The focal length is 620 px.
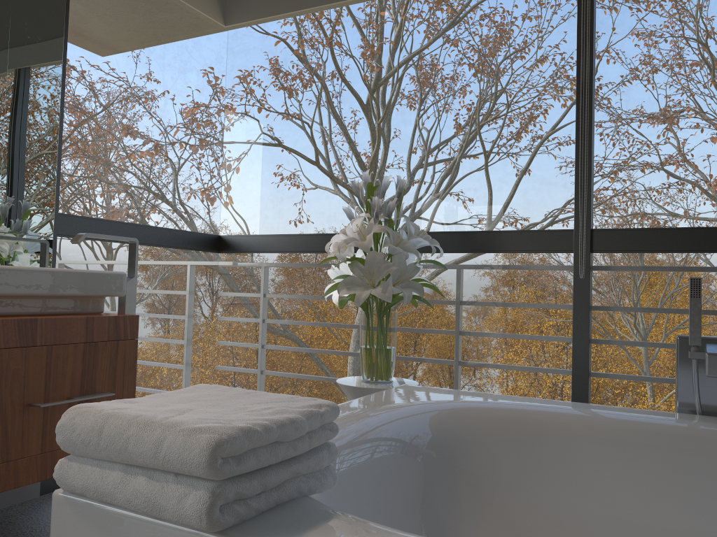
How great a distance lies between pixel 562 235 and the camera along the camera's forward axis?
8.06 feet

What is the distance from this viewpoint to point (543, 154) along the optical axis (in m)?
4.44

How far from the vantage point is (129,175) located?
5.15 m

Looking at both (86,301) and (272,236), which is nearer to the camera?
(86,301)

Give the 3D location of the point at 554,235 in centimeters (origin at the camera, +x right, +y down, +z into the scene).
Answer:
(78, -10, 247)

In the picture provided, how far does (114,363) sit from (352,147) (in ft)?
39.6

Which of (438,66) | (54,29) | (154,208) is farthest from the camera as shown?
(438,66)

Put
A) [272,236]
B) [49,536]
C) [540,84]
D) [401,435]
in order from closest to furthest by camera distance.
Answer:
[401,435] → [49,536] → [272,236] → [540,84]

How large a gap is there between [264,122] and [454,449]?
4785mm

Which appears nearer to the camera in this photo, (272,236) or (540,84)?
(272,236)

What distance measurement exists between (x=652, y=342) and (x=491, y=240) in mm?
3177

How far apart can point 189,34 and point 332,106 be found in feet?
19.1

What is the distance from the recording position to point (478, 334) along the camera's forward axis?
241 inches

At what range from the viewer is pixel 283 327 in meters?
15.4

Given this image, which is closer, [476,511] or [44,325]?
[476,511]

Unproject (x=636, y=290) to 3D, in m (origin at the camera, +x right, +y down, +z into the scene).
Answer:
(13.91, 1.41, 31.03)

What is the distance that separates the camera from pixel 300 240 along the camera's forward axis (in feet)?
9.91

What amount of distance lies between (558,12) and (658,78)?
908 mm

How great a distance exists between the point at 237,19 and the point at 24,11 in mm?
1179

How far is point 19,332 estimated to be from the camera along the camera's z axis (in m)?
1.76

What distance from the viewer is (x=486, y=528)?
5.21 ft

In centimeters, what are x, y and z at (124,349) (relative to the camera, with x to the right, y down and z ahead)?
(-79, 30, 209)

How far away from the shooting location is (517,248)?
254cm
